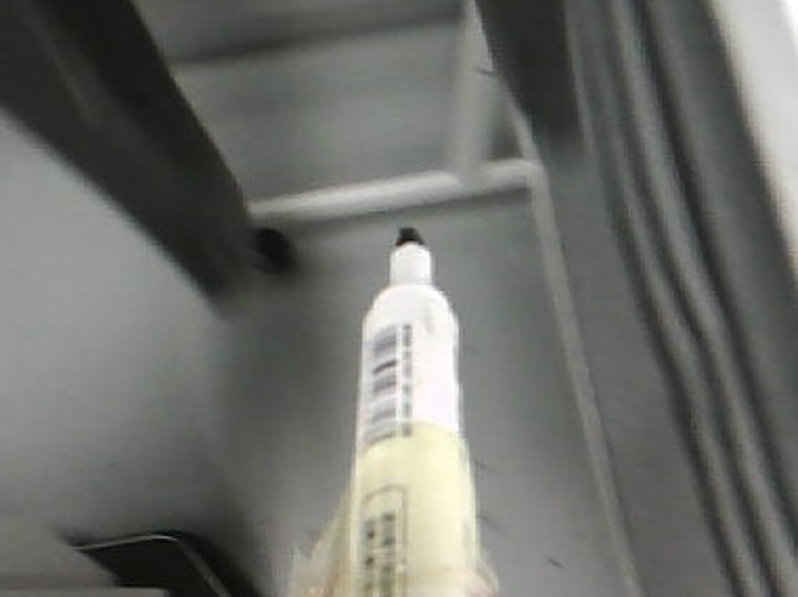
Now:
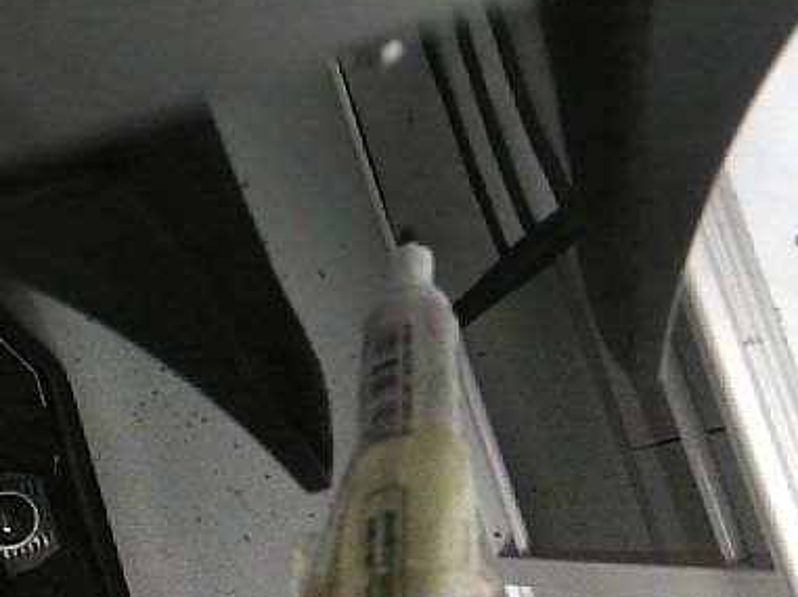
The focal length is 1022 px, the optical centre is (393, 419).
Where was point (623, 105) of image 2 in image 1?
moved
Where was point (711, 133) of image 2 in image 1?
moved
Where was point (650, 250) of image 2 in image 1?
moved
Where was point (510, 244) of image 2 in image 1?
out of view
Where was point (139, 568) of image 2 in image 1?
out of view
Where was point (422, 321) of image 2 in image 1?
moved
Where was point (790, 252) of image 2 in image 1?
out of view
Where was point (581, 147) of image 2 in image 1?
moved
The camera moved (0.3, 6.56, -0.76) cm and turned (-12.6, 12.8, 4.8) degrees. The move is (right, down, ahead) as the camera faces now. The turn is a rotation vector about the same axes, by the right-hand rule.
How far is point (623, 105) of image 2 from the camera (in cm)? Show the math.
In image 1: it moved, so can't triangulate
Depth ~ 10.6 cm
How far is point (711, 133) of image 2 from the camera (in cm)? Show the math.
In image 1: it moved, so can't triangulate
Depth ~ 11.0 cm
